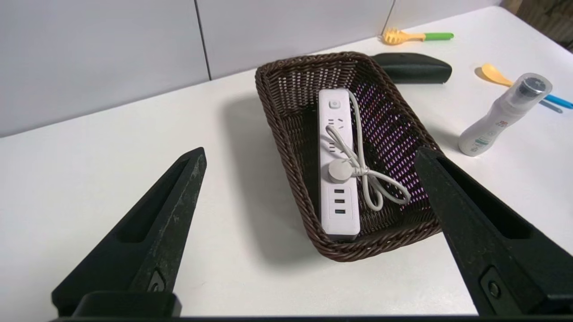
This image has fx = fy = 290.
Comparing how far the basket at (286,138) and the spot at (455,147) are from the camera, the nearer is the basket at (286,138).
